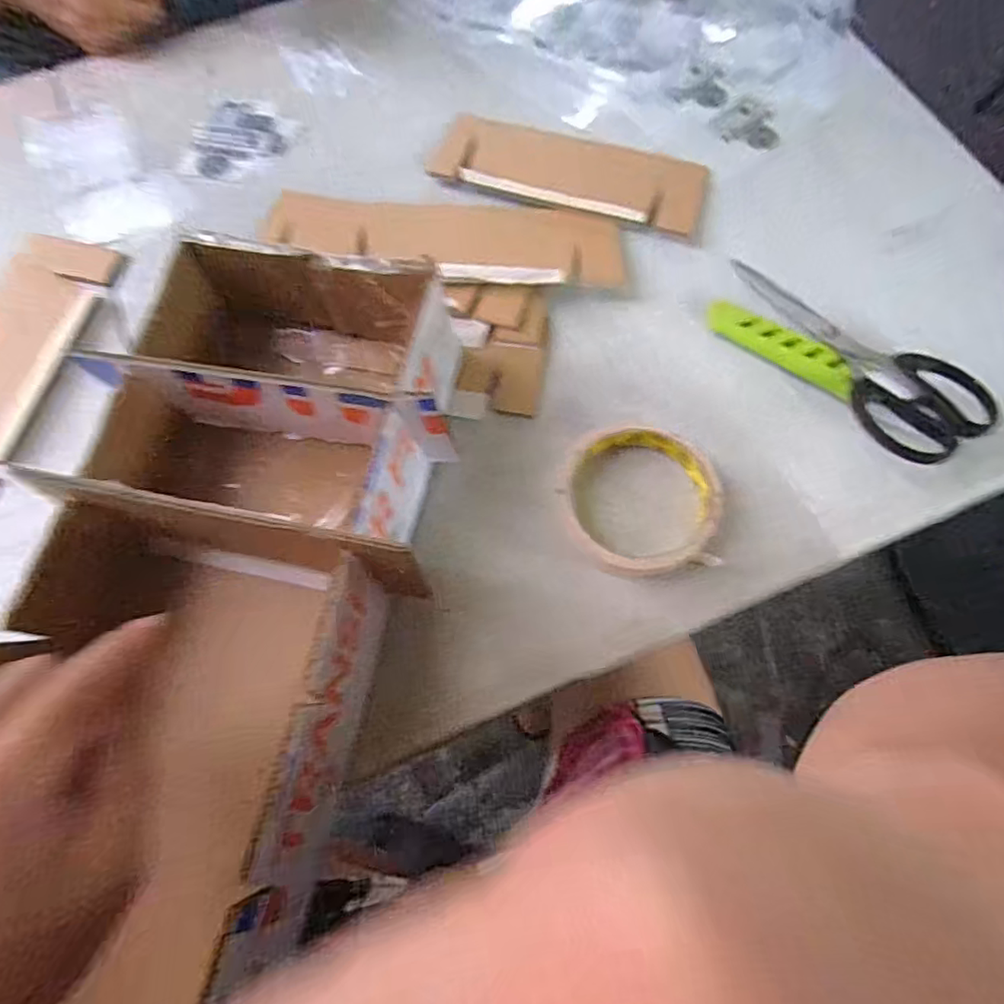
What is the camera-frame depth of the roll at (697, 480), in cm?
35.0
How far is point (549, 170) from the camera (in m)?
0.433
